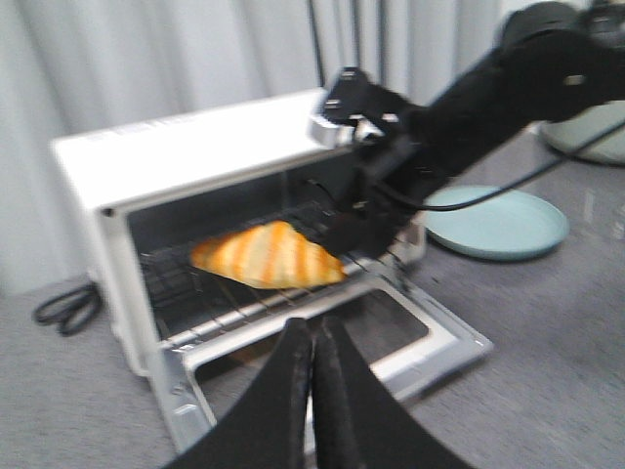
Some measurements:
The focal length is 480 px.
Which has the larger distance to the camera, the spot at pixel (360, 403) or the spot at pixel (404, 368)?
the spot at pixel (404, 368)

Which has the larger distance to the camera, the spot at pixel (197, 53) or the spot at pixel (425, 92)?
the spot at pixel (425, 92)

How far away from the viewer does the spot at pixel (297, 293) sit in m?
0.514 m

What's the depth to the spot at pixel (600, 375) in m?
0.453 m

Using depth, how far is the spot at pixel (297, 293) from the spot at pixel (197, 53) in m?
0.350 m

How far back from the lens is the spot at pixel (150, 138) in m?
0.498 m

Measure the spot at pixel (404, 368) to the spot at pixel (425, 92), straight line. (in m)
0.590 m

